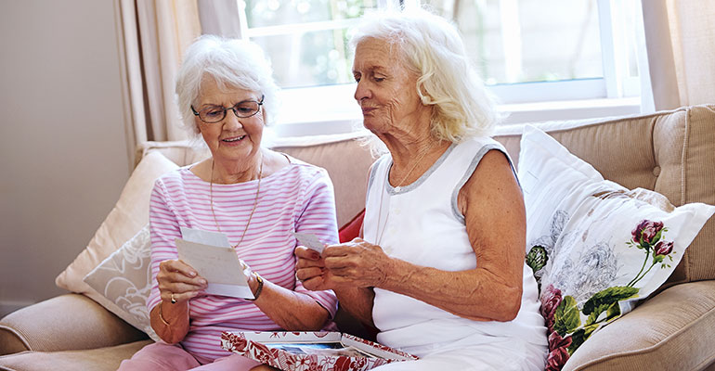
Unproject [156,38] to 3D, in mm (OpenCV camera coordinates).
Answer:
(-825, -604, 2961)

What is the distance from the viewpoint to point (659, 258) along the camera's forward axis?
149 centimetres

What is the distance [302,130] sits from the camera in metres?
2.89

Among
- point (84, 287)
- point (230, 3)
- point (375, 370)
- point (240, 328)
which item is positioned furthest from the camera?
point (230, 3)

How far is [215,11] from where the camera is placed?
284cm

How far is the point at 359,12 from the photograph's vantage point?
311 cm

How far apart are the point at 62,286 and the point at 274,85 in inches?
36.0

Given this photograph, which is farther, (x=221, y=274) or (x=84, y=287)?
(x=84, y=287)

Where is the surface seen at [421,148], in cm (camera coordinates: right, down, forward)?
(15, -8, 166)

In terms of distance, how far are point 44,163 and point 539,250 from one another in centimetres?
255

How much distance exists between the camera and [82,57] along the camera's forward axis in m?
3.26

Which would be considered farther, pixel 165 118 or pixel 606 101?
pixel 165 118

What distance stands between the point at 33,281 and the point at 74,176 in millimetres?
587

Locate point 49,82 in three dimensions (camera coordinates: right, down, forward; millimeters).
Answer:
(-1418, -477, 3324)

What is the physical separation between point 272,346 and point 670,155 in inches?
41.7

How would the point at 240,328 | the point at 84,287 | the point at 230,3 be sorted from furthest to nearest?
1. the point at 230,3
2. the point at 84,287
3. the point at 240,328

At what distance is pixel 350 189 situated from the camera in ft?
7.14

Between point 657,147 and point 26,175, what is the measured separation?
112 inches

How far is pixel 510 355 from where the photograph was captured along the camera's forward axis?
1.47 metres

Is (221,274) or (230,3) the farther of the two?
(230,3)

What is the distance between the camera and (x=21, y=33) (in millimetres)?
3346

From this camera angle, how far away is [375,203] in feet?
5.66

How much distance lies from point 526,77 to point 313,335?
1.69 meters
